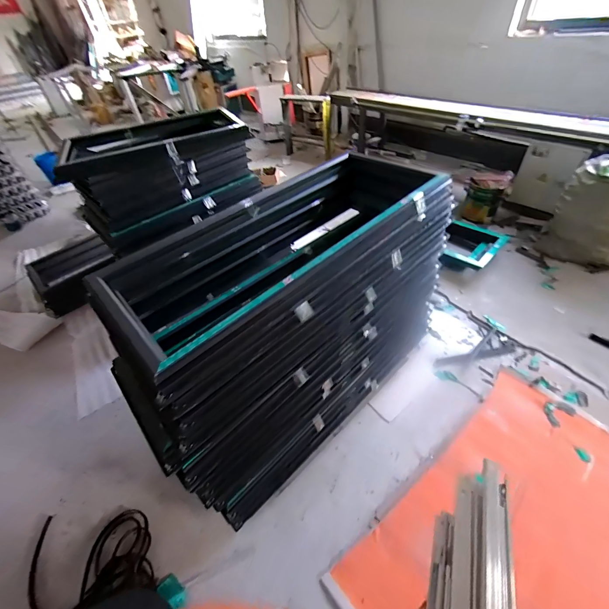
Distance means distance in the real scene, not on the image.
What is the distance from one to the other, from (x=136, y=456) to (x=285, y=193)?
1417mm

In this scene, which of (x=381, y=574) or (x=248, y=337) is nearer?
(x=248, y=337)

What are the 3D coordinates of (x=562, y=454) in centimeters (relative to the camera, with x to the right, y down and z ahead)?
(118.4, 68.8, 139.9)

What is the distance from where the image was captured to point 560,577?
1.099 metres

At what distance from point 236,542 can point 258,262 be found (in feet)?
3.806

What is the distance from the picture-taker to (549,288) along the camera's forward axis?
7.240ft

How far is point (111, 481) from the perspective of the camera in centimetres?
142.8

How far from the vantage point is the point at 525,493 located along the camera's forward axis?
4.175ft

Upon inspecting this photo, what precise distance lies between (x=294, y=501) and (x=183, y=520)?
0.484m

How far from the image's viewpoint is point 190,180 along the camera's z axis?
66.60 inches

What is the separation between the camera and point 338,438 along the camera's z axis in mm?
1484

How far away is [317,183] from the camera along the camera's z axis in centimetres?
139.4

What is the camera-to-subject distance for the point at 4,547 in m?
1.274

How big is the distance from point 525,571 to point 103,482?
179.2 centimetres

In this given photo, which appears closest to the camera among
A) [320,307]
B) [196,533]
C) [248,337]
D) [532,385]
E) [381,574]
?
[248,337]

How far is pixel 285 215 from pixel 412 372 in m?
1.089

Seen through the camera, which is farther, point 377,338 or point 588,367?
point 588,367

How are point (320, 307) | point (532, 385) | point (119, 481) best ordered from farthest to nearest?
point (532, 385), point (119, 481), point (320, 307)

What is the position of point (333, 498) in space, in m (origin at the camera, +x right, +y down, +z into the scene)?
(0.123, 0.836, 1.313)

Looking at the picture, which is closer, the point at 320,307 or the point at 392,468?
the point at 320,307

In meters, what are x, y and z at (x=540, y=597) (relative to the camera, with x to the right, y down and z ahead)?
(0.834, 1.035, 1.075)

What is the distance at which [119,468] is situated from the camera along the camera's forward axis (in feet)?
4.757

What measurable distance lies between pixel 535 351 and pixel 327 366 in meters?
1.480
